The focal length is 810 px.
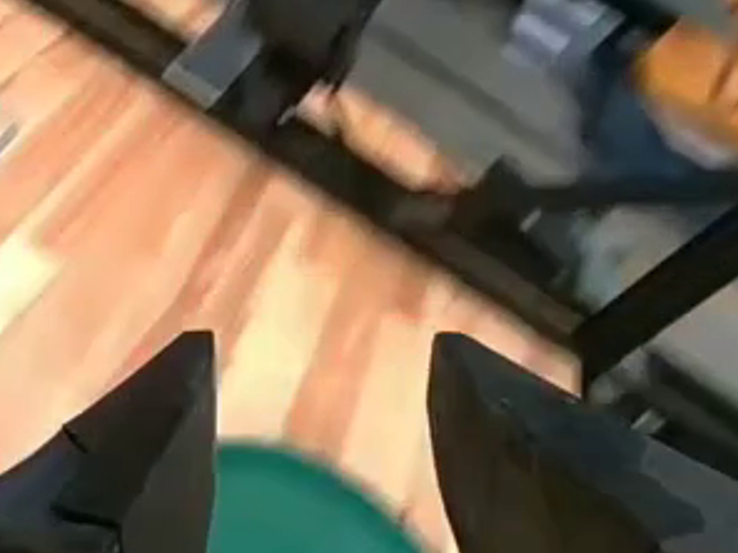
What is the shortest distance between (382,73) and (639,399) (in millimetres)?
1696

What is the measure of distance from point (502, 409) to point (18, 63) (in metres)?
0.616

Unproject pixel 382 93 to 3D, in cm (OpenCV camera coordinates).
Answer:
(3.0, -50.2, 222.7)

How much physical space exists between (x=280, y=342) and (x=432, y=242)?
20.1 centimetres

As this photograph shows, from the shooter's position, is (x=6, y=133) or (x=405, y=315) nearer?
(x=6, y=133)

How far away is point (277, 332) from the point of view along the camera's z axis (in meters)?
0.579

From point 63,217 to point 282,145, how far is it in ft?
0.732

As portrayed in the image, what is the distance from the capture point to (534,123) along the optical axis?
259.2cm

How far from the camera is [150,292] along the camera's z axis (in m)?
0.536

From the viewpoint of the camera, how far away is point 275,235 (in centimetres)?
64.2

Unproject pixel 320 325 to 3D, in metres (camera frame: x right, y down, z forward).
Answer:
(-0.039, 0.036, 0.609)

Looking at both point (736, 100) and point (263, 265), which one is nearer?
point (263, 265)

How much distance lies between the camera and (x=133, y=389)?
0.083 metres

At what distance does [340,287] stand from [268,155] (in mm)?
137

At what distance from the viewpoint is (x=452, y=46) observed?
8.705 feet

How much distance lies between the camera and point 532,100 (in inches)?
105.91

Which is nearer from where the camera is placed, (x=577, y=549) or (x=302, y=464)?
(x=577, y=549)

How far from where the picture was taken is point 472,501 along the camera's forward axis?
0.092m

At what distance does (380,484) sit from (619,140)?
1.206 metres

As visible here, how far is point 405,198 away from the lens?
0.720 metres

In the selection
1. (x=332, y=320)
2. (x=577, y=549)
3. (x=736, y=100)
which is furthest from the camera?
(x=736, y=100)

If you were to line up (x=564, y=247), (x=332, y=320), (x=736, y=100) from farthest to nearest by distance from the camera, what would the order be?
(x=736, y=100) → (x=564, y=247) → (x=332, y=320)

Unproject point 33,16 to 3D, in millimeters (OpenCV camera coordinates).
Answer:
(-284, -222, 639)
